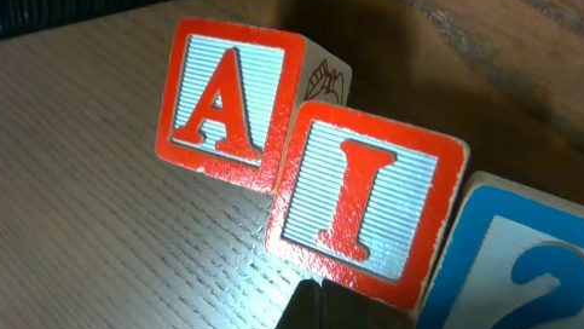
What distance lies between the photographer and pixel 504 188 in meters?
0.057

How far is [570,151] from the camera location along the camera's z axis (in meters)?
0.078

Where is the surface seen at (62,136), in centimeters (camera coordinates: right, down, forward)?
(-8.0, -1.0, 14.1)

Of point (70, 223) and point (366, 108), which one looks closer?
point (366, 108)

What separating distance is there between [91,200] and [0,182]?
49 millimetres

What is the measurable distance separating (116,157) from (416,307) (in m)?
0.106

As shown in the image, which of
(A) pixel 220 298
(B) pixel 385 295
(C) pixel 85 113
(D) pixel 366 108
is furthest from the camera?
(C) pixel 85 113

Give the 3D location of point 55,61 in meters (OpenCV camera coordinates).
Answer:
(-0.083, -0.036, 0.142)

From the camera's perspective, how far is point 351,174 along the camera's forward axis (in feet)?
0.218

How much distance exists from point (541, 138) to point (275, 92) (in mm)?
57

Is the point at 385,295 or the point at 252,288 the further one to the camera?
the point at 252,288

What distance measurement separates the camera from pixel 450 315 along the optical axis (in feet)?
0.198

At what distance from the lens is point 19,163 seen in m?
0.152

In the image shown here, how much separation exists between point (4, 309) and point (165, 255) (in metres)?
0.086

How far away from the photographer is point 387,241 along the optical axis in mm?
64

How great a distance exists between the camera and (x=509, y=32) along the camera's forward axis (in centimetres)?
8.2

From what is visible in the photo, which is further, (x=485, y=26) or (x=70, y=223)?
(x=70, y=223)

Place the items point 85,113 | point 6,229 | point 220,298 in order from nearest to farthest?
point 220,298
point 85,113
point 6,229

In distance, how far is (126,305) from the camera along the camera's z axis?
0.132 m

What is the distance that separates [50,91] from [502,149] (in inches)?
5.76

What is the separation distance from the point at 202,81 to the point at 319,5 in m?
0.040

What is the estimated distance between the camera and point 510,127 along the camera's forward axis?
8.2 centimetres

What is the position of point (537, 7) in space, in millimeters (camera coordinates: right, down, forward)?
(52, -33, 79)
